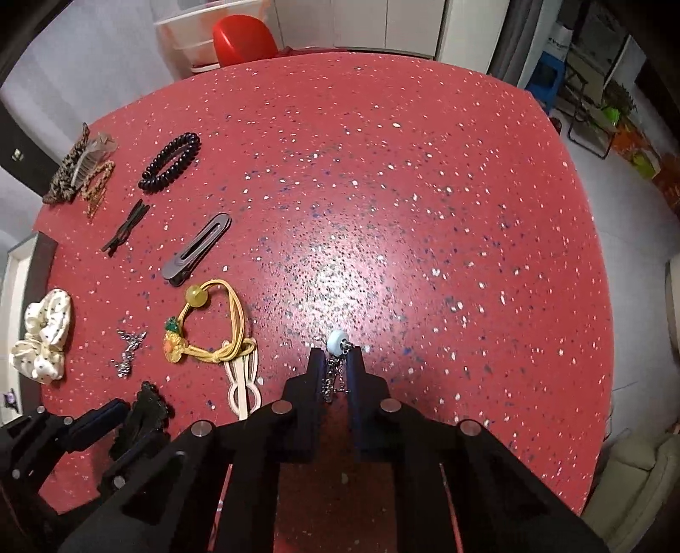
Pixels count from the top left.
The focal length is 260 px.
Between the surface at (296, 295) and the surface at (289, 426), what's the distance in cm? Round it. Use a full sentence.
The surface at (296, 295) and the surface at (289, 426) are 8 centimeters apart.
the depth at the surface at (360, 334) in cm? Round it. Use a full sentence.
As far as I can tell, the surface at (360, 334) is 13 centimeters from the camera.
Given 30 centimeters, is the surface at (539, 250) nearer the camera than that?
Yep
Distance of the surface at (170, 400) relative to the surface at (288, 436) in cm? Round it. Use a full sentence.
Between the surface at (288, 436) and the surface at (170, 400), the distance is 11 centimeters.
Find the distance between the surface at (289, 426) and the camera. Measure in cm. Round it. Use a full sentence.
From the lens, the surface at (289, 426) is about 7 centimeters away.
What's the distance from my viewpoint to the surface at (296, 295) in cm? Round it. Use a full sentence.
The camera sees the surface at (296, 295) at a depth of 14 centimeters.
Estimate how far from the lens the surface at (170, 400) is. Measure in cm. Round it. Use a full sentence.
The camera's distance to the surface at (170, 400) comes out to 13 centimeters.
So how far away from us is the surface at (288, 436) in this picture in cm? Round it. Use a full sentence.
The surface at (288, 436) has a depth from the camera of 7 centimeters.
